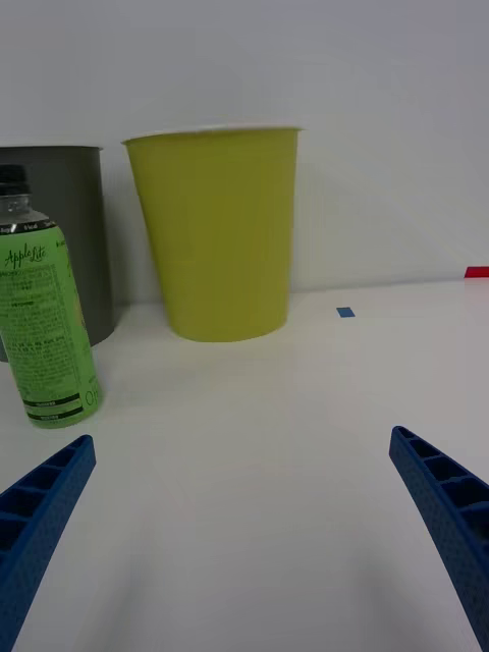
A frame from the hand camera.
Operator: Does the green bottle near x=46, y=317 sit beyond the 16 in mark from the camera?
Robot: no
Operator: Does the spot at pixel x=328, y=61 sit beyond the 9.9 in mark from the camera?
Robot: yes
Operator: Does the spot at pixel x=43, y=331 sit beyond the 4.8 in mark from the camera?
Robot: yes
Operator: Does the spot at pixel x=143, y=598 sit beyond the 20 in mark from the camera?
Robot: no
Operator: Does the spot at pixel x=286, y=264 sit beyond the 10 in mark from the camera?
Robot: yes
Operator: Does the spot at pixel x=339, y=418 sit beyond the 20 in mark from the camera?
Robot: no
